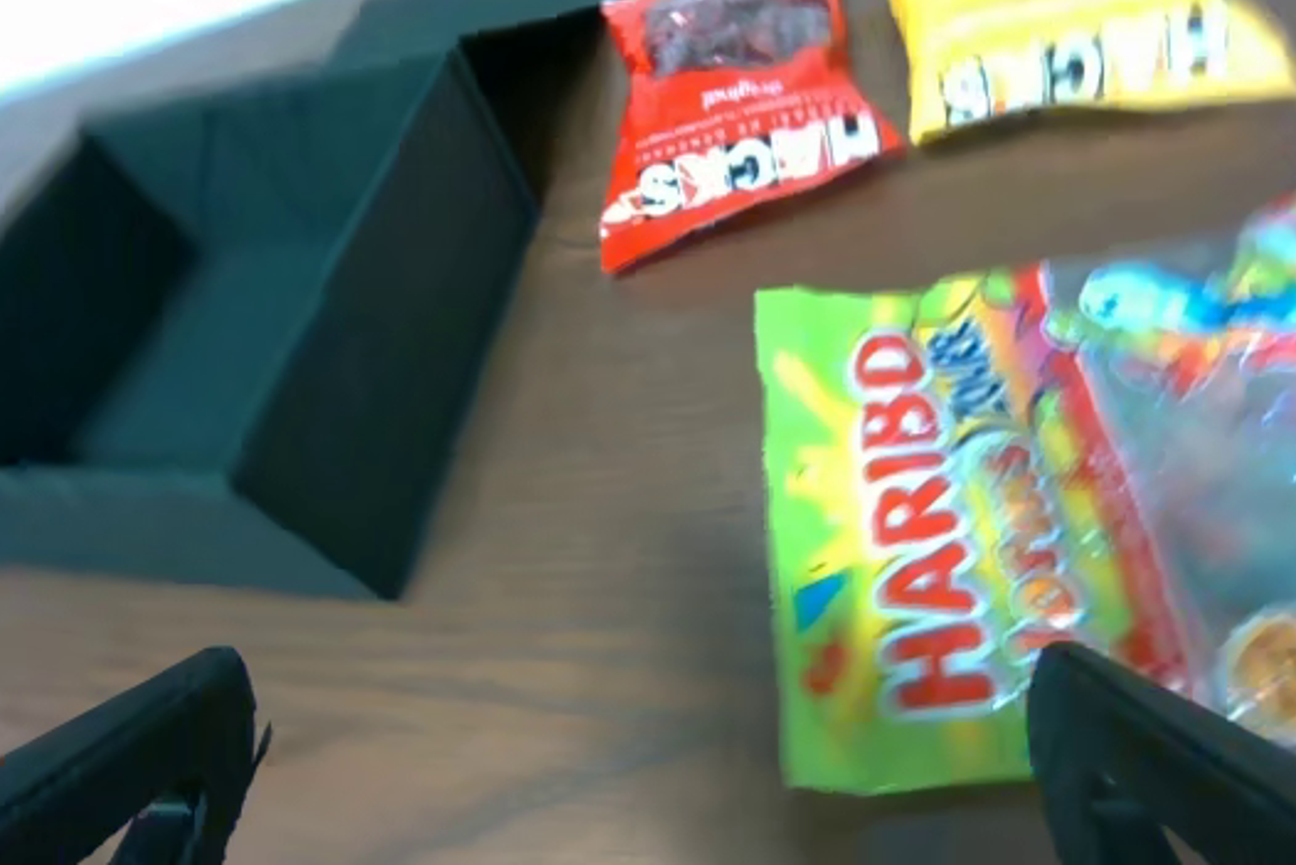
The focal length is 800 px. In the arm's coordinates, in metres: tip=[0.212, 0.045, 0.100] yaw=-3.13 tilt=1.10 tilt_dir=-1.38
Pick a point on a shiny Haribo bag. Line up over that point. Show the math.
Shiny Haribo bag: at (994, 533)
Going straight down, the gripper lands at: (800, 854)
Error right in the image ~ 0.057 m
Error up in the image ~ 0.061 m
Image right, in the arm's axes = (cos(yaw), sin(yaw)) = (cos(-3.13), sin(-3.13)) = (-1.000, -0.012)
Image up, in the arm's axes = (-sin(yaw), cos(yaw)) = (0.012, -1.000)
Move = error right * image right + error up * image up = 0.057 * (-1.000, -0.012) + 0.061 * (0.012, -1.000) = (-0.056, -0.062) m
Target = tip + move = (0.212, 0.045) + (-0.056, -0.062) = (0.156, -0.017) m
Distance to move = sqrt((-0.056)**2 + (-0.062)**2) = 0.084 m
Lined up before moving (within 0.02 m)? 0.084 >= 0.02, so no
